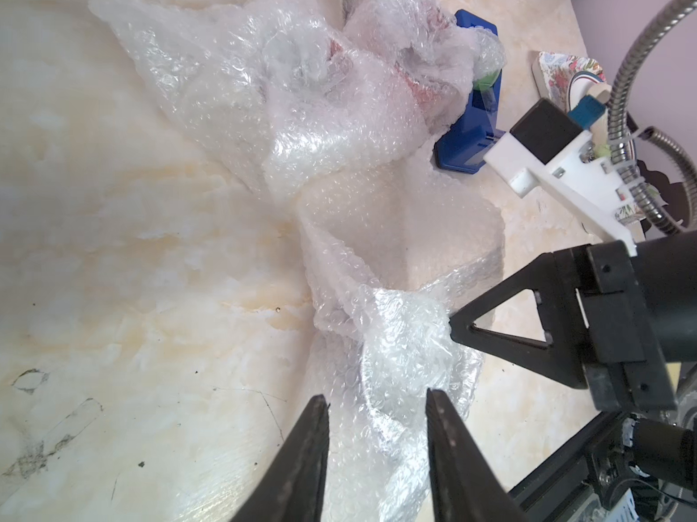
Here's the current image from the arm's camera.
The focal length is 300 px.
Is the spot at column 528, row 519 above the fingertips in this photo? No.
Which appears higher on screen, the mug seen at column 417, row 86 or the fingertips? The mug seen at column 417, row 86.
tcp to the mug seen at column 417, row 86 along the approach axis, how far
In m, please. Approximately 0.212 metres.
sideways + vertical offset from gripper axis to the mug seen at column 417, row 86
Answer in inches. Right by 1.5 inches, up by 3.4 inches.
